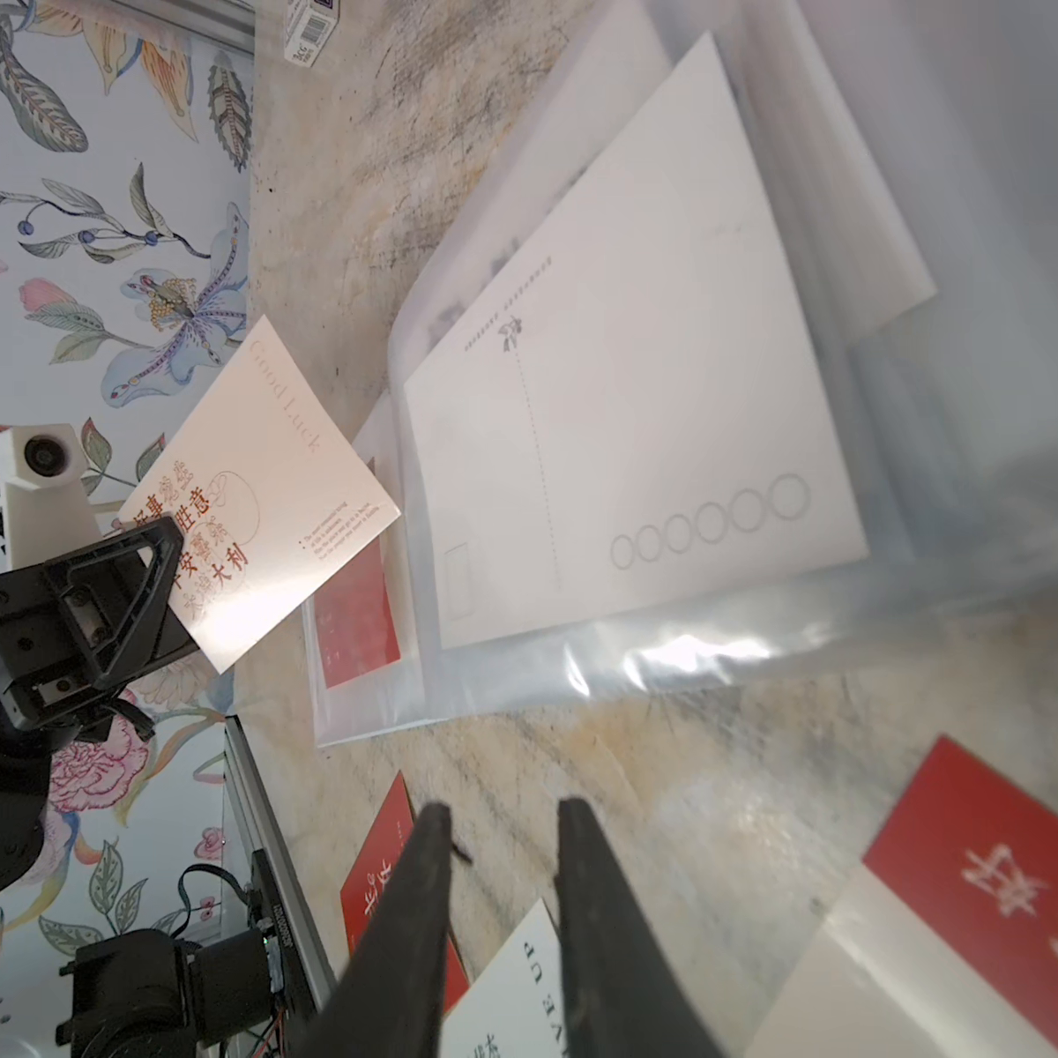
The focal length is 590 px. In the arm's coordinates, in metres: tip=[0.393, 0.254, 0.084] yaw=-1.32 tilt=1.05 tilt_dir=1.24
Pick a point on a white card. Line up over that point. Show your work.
White card: pixel (636, 475)
Where the gripper would land: (762, 754)
Gap right in the image ~ -0.009 m
Gap up in the image ~ 0.058 m
Image right, in the arm's axes = (cos(yaw), sin(yaw)) = (cos(-1.32), sin(-1.32)) = (0.248, -0.969)
Image up, in the arm's axes = (-sin(yaw), cos(yaw)) = (0.969, 0.248)
Move = gap right * image right + gap up * image up = -0.009 * (0.248, -0.969) + 0.058 * (0.969, 0.248) = (0.054, 0.023) m
Goal = tip + move = (0.393, 0.254) + (0.054, 0.023) = (0.447, 0.277) m
Distance to move = sqrt(0.054**2 + 0.023**2) = 0.059 m
Already lined up (within 0.02 m)? 0.059 >= 0.02, so no
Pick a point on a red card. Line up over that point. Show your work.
Red card: pixel (371, 865)
Where the gripper would land: (762, 754)
Gap right in the image ~ -0.244 m
Gap up in the image ~ -0.131 m
Image right, in the arm's axes = (cos(yaw), sin(yaw)) = (cos(-1.32), sin(-1.32)) = (0.248, -0.969)
Image up, in the arm's axes = (-sin(yaw), cos(yaw)) = (0.969, 0.248)
Move = gap right * image right + gap up * image up = -0.244 * (0.248, -0.969) + (-0.131) * (0.969, 0.248) = (-0.187, 0.204) m
Goal = tip + move = (0.393, 0.254) + (-0.187, 0.204) = (0.206, 0.458) m
Distance to move = sqrt((-0.187)**2 + 0.204**2) = 0.277 m
Already lined up (within 0.02 m)? 0.277 >= 0.02, so no
